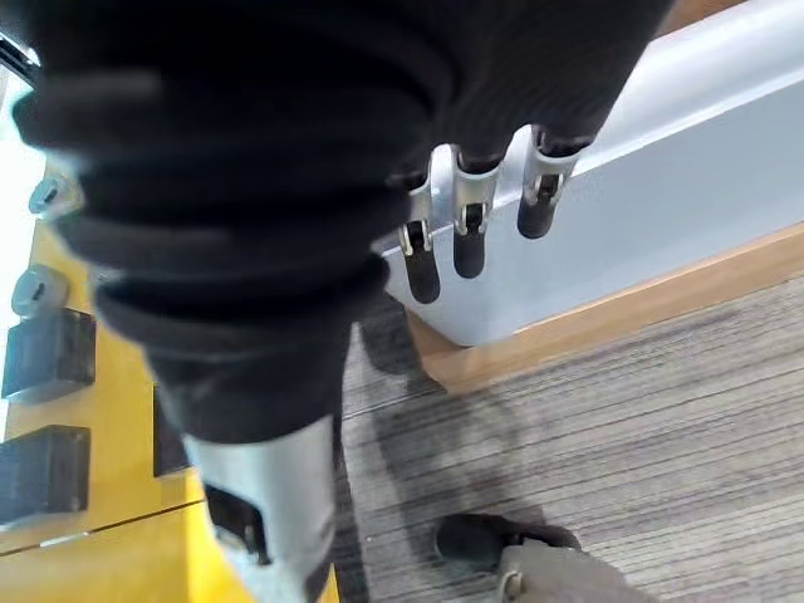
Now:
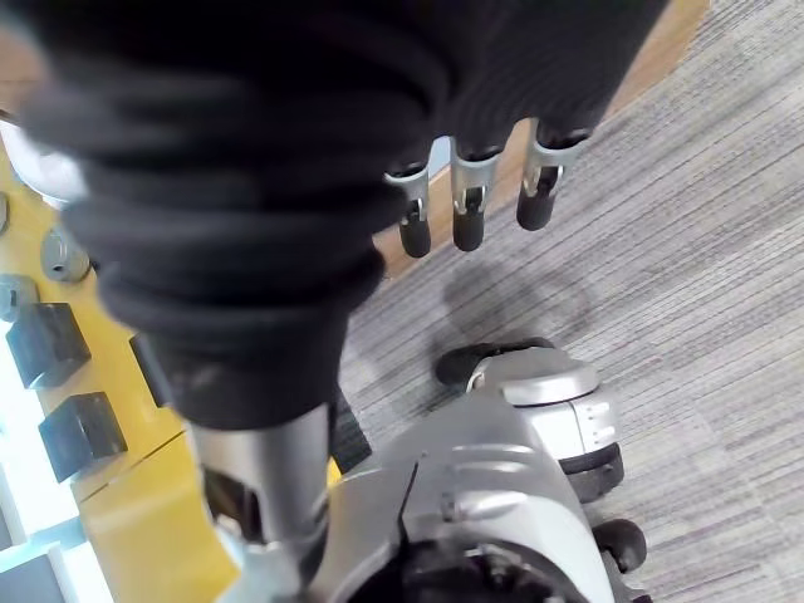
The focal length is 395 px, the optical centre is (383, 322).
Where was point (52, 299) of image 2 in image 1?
[80, 308]
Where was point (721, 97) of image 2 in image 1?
out of view
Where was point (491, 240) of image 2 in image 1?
[565, 387]
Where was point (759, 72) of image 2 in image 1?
out of view
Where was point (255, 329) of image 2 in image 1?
on the gripper
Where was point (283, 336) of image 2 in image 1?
on the gripper
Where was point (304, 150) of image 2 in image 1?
on the gripper
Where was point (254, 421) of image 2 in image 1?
on the gripper
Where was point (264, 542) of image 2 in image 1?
on the gripper
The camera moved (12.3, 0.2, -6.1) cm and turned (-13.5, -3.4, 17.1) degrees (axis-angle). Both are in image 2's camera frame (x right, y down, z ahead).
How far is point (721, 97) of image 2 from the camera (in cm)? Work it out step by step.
Same point in image 1: out of view, so can't triangulate
Depth by eye ~ 52.6 cm
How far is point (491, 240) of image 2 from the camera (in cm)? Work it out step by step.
Same point in image 1: (565, 387)
Lens distortion: small
Corrected for the turn = (565, 387) rotated by (13.5, 3.4, -17.1) degrees = (593, 233)
Disparity in x = 593 - 491 = 102 px
Pixels from centre = 593 - 383 = 210 px
Depth = (focal length * move right - pixels from centre * move ahead) / disparity = (395 * 12.3 - 210 * (-6.1)) / 102 = (4858.5 - (-1281)) / 102 = 6139.5 / 102 = 60.2 cm
